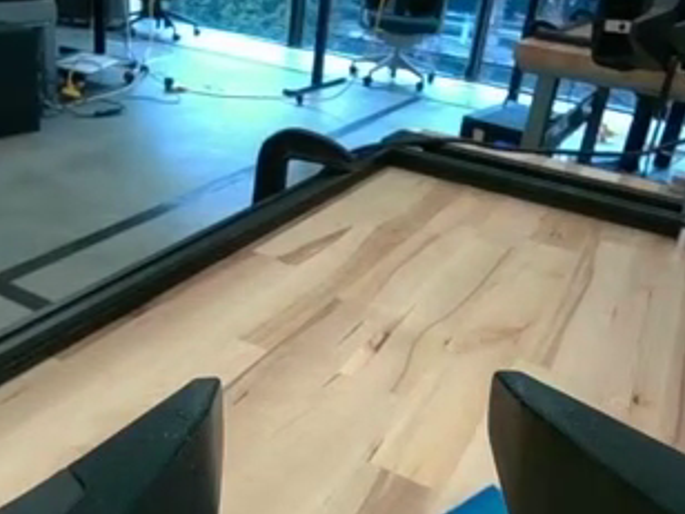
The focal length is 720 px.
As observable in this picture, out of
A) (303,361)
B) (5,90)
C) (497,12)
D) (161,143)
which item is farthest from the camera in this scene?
(497,12)

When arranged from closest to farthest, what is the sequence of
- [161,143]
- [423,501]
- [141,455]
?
[141,455], [423,501], [161,143]

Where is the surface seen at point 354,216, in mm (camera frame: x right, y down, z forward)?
(10, -36, 670)

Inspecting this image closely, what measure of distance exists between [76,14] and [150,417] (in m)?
4.796

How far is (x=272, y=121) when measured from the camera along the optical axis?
4077 mm

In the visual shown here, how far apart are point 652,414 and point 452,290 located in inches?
6.67

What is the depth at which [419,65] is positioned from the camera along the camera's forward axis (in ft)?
15.837

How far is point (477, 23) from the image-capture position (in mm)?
4606

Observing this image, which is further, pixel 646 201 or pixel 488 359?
pixel 646 201

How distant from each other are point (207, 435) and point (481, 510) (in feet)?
0.898

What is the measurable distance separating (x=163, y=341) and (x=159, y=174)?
2.863m

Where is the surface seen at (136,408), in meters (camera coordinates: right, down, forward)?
(-0.110, 0.080, 0.374)

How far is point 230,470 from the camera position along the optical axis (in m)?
0.343

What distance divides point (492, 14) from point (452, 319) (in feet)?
14.429

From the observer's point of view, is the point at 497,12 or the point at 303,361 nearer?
the point at 303,361

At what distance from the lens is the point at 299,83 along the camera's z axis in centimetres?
491.3

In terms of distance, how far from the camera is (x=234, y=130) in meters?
3.898

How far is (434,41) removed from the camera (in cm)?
474.5

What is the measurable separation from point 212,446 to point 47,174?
10.487ft

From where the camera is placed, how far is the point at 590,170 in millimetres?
885

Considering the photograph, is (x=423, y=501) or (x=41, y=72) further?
(x=41, y=72)

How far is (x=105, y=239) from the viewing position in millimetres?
2523

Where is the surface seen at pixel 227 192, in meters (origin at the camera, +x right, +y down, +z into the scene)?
(-0.497, -0.276, 3.090)
